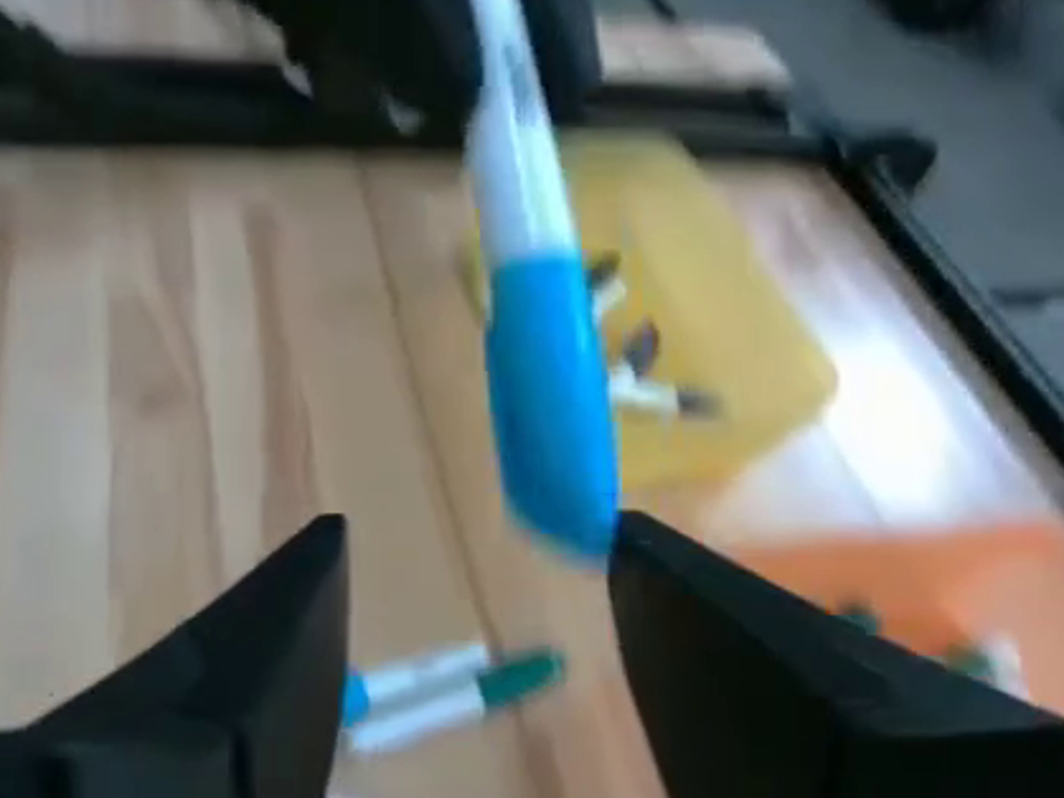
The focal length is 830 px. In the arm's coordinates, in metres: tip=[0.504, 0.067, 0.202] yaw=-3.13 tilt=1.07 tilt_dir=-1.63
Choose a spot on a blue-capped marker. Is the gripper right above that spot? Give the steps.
Blue-capped marker: pixel (547, 359)
Spot straight below the gripper: (492, 558)
Offset right in the image ≈ 0.002 m
Offset up in the image ≈ 0.012 m
Image right, in the arm's axes = (cos(yaw), sin(yaw)) = (cos(-3.13), sin(-3.13)) = (-1.000, -0.012)
Image up, in the arm's axes = (-sin(yaw), cos(yaw)) = (0.012, -1.000)
Move = offset right × image right + offset up × image up = 0.002 × (-1.000, -0.012) + 0.012 × (0.012, -1.000) = (-0.002, -0.012) m
New position = tip + move = (0.504, 0.067) + (-0.002, -0.012) = (0.502, 0.055) m
Length of the move = √((-0.002)² + (-0.012)²) = 0.012 m
Lined up (within 0.02 m)? 0.012 < 0.02, so yes
